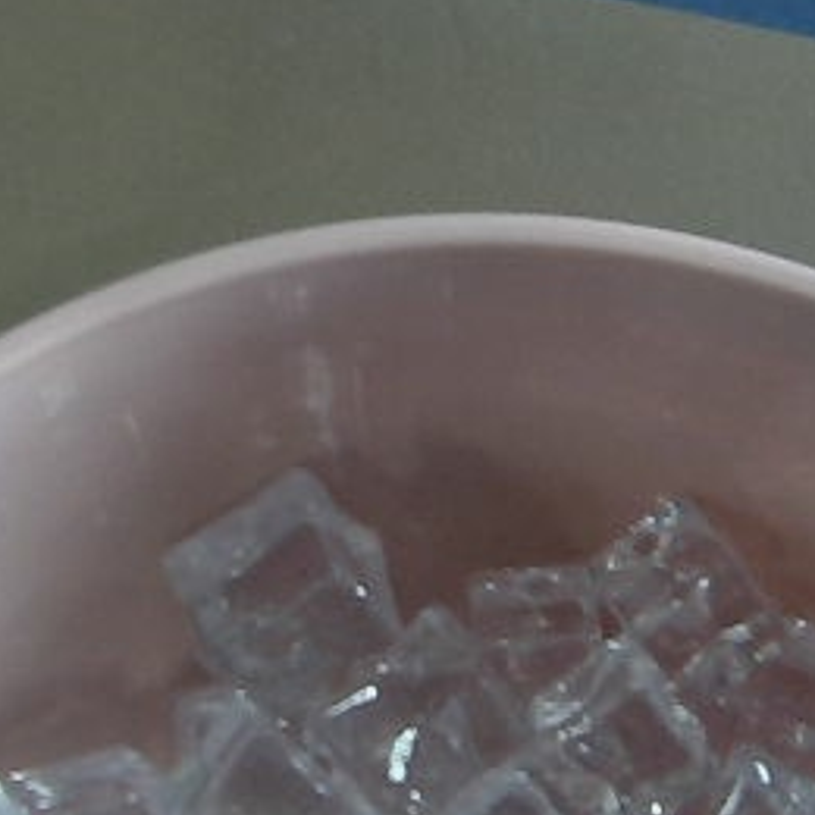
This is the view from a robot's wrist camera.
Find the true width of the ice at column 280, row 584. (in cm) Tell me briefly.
Best guess: 2.8 cm.
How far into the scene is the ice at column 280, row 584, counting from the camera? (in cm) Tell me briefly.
It's 20.1 cm away.
